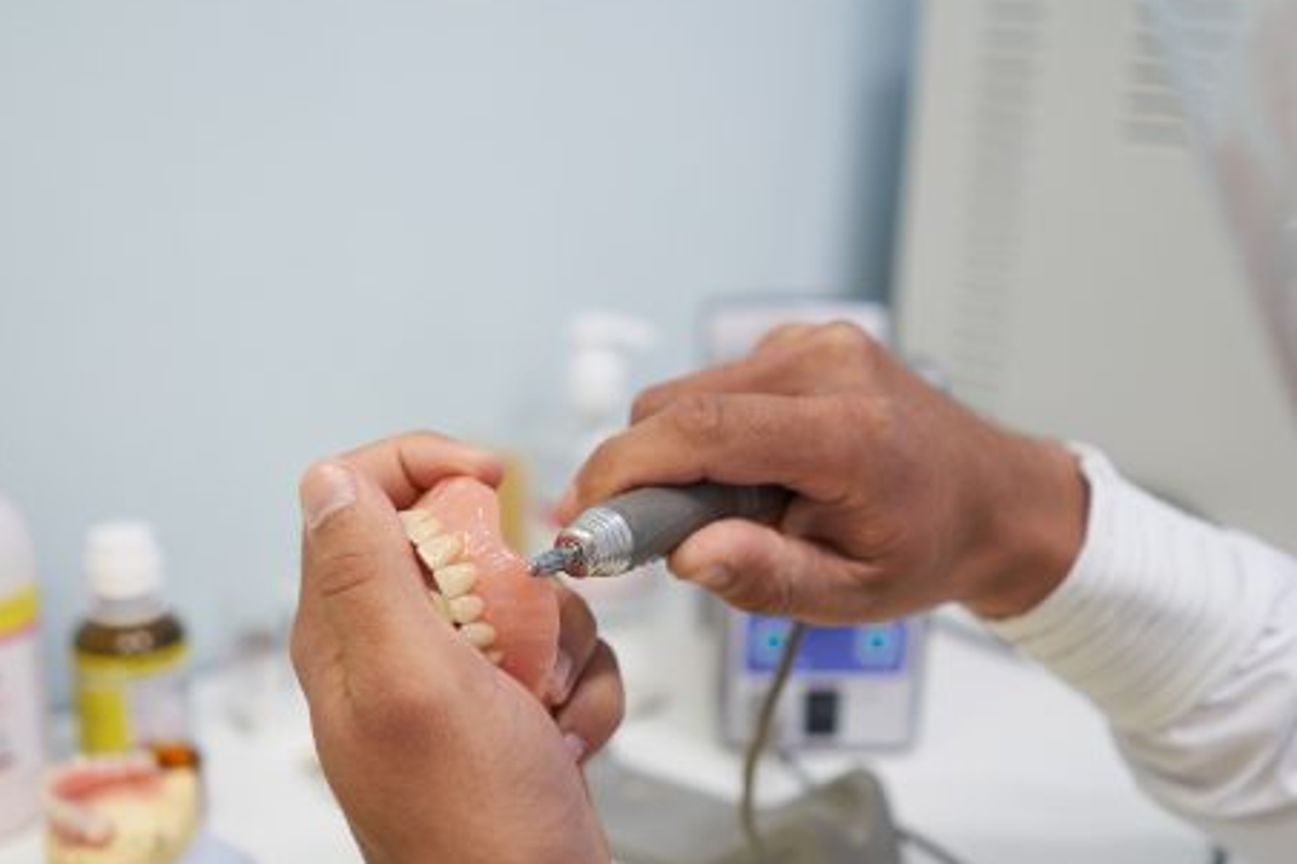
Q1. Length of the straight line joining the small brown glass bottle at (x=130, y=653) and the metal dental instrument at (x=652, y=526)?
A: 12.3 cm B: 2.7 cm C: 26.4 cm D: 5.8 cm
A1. C: 26.4 cm

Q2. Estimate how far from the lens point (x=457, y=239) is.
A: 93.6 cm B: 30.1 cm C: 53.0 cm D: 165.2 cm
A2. A: 93.6 cm

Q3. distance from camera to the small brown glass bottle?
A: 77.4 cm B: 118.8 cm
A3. A: 77.4 cm

